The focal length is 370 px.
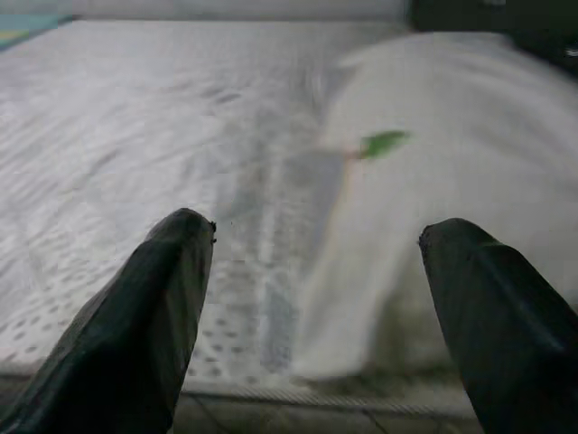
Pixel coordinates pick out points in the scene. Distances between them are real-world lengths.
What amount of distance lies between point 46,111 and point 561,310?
944 millimetres

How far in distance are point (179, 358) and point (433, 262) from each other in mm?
67

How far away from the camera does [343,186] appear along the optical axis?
1.181ft

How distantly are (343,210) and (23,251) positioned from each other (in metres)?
0.40

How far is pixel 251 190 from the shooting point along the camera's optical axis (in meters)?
0.55

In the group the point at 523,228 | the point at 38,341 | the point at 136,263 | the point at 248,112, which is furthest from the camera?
the point at 248,112

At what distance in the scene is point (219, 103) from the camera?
79.5 centimetres

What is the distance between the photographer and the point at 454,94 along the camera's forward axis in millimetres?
371

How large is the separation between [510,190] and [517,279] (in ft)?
0.81

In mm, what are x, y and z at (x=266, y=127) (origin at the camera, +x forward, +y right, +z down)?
(709, -47, -164)

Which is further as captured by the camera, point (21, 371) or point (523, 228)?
point (21, 371)

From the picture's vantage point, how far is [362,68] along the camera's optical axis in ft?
1.69

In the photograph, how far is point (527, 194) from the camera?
0.902 feet

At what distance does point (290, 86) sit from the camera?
86.0 cm

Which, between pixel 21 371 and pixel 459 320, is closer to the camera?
pixel 459 320

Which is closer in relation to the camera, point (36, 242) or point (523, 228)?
point (523, 228)

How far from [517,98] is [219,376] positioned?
1.242 ft

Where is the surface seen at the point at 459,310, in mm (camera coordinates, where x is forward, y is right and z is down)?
(84, 38, 22)

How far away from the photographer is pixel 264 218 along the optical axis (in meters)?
0.51

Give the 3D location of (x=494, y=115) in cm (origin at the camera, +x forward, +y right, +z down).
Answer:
(33.5, 18.5, -8.8)

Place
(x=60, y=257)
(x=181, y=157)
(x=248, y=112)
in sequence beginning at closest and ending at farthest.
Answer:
(x=60, y=257) < (x=181, y=157) < (x=248, y=112)

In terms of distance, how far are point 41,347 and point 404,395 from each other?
0.34 m

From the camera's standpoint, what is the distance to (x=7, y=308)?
1.282 ft
